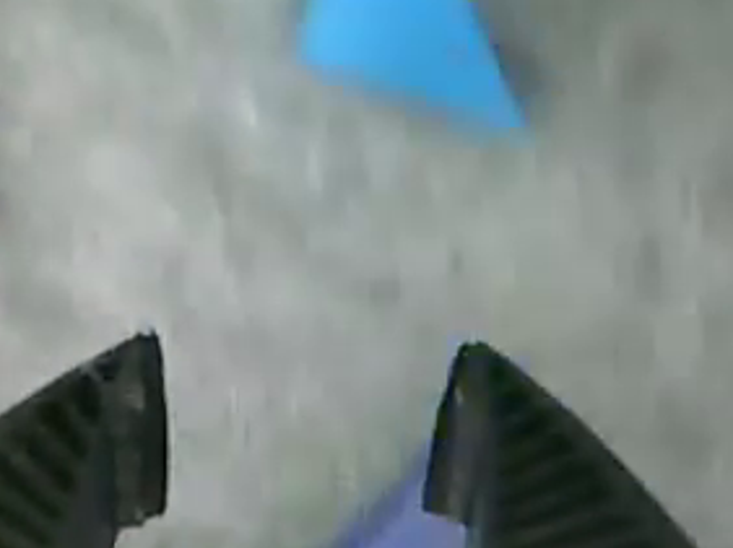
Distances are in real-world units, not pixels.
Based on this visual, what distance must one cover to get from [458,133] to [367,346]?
37mm

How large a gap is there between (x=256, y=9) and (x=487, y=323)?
2.41 inches

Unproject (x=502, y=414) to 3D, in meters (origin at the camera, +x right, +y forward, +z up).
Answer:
(0.013, 0.116, -0.013)

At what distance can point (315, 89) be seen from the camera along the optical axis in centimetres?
17.1

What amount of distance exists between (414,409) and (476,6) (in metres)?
0.065

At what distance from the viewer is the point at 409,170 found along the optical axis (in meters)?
0.177

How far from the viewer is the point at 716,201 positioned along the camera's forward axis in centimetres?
18.5

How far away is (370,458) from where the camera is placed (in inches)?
7.68

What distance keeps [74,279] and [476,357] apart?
0.255 feet

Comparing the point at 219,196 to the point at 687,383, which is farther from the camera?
the point at 687,383

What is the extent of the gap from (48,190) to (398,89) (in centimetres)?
5.4

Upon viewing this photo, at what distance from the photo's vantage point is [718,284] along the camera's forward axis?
190 millimetres

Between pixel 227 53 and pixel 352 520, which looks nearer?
pixel 227 53

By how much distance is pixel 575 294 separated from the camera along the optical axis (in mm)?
188

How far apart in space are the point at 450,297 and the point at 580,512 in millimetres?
84

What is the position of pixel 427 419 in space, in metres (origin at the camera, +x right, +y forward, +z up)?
(0.009, 0.194, -0.023)

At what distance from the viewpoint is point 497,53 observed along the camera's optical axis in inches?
6.77

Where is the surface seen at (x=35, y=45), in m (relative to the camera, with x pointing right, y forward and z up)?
(-0.047, 0.163, 0.033)

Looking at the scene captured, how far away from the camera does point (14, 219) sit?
0.173m

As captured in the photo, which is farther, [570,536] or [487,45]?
[487,45]

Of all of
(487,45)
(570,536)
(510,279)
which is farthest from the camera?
(510,279)

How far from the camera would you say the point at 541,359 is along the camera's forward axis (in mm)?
192

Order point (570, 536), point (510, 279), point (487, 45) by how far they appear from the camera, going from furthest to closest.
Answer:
1. point (510, 279)
2. point (487, 45)
3. point (570, 536)
